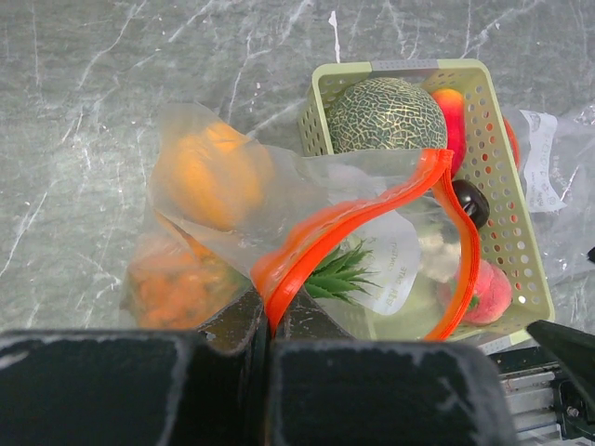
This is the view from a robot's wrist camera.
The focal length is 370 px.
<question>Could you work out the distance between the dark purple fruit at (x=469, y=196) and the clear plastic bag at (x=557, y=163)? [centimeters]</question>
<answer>18</answer>
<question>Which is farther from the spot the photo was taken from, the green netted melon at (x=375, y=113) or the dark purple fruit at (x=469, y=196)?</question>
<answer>dark purple fruit</answer>
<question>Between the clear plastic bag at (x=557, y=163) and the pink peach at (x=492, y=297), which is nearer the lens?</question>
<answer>pink peach</answer>
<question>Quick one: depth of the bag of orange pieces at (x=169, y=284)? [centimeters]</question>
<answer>26</answer>
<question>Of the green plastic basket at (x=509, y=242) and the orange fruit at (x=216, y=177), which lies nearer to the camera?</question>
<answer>orange fruit</answer>
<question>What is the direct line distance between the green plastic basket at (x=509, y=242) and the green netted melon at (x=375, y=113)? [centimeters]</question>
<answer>23</answer>
